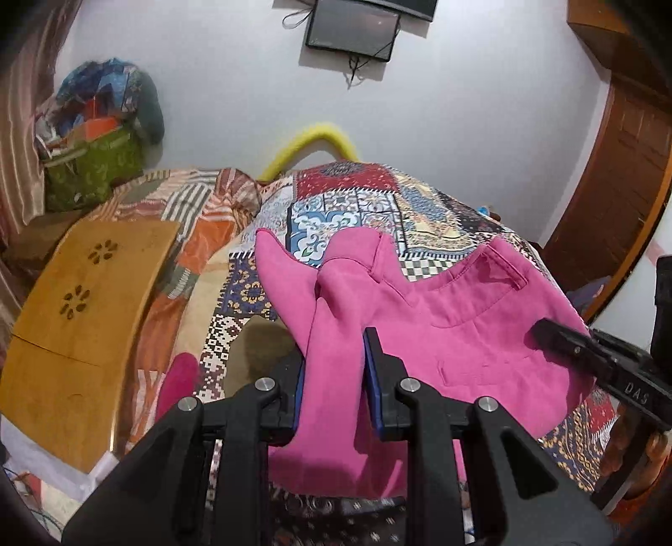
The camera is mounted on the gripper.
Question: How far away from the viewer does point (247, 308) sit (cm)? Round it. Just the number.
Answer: 34

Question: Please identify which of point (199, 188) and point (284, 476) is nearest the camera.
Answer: point (284, 476)

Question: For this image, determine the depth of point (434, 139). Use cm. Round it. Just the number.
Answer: 124

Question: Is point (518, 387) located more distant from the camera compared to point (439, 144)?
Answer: no

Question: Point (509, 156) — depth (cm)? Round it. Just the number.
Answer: 131

